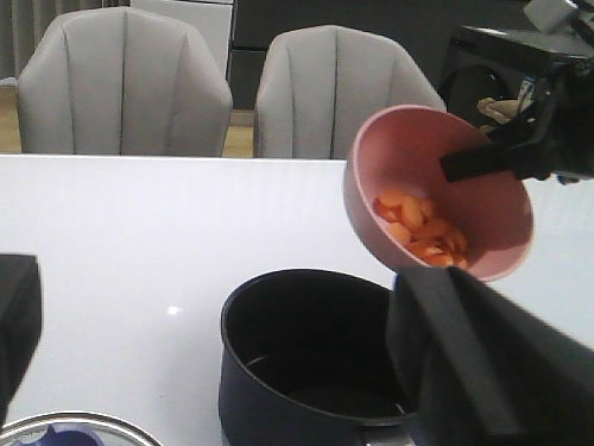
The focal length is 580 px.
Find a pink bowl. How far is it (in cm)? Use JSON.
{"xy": [399, 146], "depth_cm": 44.2}
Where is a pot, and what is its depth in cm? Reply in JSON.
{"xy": [326, 396], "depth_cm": 48.5}
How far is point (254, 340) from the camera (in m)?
0.506
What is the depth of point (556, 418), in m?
0.073
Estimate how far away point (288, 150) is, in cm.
144.5
